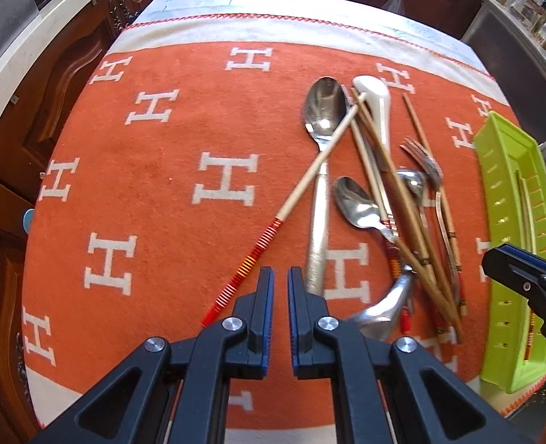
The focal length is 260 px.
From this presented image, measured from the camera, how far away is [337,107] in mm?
202

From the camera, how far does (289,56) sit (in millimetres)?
243

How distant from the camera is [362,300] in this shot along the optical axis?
0.570ft

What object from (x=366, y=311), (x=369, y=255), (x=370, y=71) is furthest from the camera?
(x=370, y=71)

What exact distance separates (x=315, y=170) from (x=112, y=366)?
22.5cm

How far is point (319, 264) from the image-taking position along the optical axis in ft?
0.586

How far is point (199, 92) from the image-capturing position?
21.9 cm

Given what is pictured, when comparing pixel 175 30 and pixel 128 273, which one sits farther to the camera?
pixel 175 30

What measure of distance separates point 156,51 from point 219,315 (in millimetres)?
300

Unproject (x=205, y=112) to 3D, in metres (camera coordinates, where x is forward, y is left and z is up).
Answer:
(0.212, 0.063, 0.099)

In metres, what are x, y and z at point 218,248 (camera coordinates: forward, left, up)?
(0.178, 0.039, -0.019)

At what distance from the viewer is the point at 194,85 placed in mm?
221

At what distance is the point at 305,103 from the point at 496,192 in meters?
0.221

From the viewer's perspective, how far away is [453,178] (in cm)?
21.2

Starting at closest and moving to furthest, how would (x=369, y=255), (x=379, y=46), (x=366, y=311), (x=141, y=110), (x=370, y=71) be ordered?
(x=366, y=311)
(x=369, y=255)
(x=141, y=110)
(x=370, y=71)
(x=379, y=46)

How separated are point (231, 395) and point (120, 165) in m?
0.204

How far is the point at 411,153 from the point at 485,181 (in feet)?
0.357

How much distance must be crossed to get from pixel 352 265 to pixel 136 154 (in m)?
0.201

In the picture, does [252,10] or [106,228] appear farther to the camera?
[252,10]

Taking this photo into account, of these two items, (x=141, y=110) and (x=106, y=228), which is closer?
(x=106, y=228)

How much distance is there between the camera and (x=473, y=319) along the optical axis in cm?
17.0

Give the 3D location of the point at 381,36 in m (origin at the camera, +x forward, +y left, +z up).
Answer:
(0.278, -0.161, 0.273)

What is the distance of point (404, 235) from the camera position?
7.48 inches
